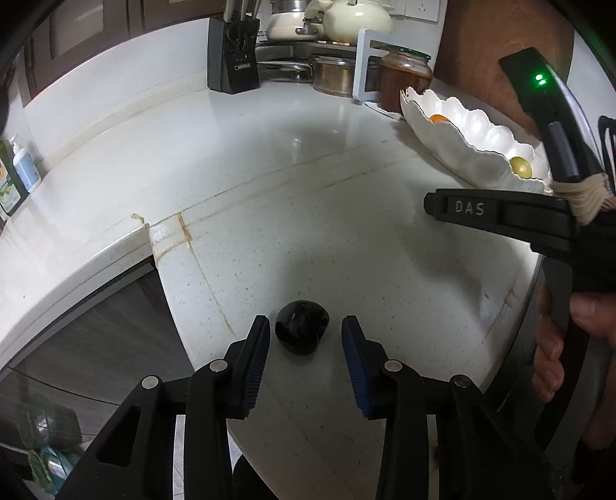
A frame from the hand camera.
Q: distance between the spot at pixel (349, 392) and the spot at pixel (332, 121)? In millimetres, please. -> Approx. 356 mm.
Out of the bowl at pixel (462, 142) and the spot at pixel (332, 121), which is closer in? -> The bowl at pixel (462, 142).
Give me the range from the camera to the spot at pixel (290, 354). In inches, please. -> Approx. 4.9 in.
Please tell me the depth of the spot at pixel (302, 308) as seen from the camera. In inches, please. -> Approx. 4.6 in.
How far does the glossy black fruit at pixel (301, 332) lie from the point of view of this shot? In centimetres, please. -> Approx. 11.1 cm.
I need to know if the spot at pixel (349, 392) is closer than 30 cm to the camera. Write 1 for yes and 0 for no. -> 1
